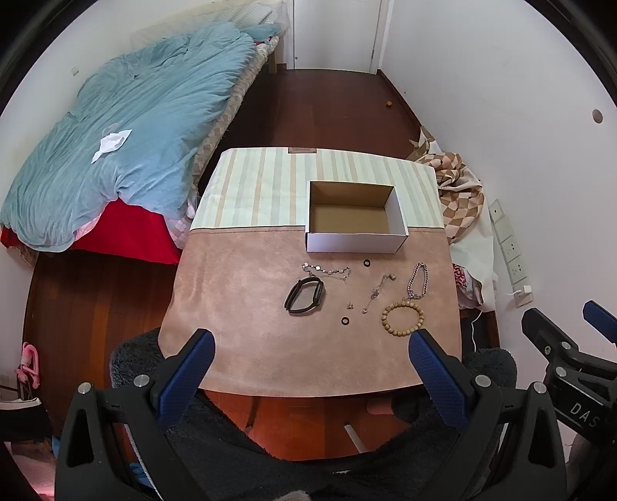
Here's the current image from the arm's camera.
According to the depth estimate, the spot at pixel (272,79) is 1.713m from the camera.
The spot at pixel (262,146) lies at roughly 1.244m from the camera.
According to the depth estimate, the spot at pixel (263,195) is 0.511m from the camera.
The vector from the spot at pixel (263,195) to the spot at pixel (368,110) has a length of 1.483m.
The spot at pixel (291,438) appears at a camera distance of 0.639m.
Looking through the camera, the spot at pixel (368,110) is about 1.479m away.
